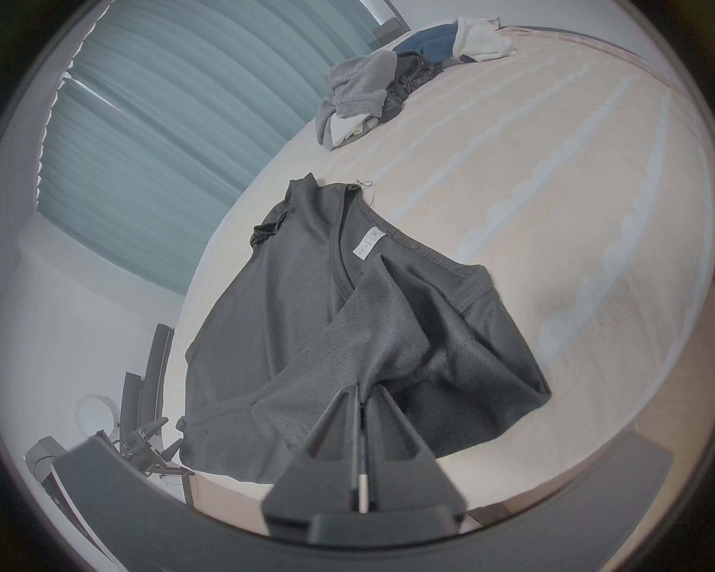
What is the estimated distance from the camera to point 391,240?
16.0 cm

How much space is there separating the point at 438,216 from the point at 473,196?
3.2cm

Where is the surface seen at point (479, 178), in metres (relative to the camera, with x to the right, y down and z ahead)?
(0.101, -0.089, 0.130)

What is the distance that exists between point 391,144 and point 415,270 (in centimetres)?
21.1

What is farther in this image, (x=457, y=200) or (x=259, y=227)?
(x=259, y=227)

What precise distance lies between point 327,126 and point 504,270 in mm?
446

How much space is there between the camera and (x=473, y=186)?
13.1cm

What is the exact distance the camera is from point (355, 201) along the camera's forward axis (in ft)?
0.689

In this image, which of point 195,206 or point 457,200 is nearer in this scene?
point 457,200

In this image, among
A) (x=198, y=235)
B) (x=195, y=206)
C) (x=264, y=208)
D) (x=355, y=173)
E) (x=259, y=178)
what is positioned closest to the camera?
(x=355, y=173)

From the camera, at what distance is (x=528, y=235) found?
9.3 cm

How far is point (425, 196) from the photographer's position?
15.9 cm

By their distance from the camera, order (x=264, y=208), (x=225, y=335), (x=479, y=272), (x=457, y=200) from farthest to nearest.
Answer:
1. (x=264, y=208)
2. (x=225, y=335)
3. (x=457, y=200)
4. (x=479, y=272)

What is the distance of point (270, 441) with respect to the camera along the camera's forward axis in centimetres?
13.9

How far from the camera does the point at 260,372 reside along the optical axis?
188mm

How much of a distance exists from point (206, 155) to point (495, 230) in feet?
6.089

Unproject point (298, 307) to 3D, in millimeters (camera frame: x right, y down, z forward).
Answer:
(-60, 21, 193)

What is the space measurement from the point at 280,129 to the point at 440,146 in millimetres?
1533

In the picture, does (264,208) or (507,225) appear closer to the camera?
(507,225)

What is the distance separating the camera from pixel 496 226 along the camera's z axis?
0.110 meters

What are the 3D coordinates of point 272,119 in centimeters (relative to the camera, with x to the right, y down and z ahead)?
(-61.4, -120.6, 104.9)

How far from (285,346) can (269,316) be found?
49mm

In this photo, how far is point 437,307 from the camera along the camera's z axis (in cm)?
10.3
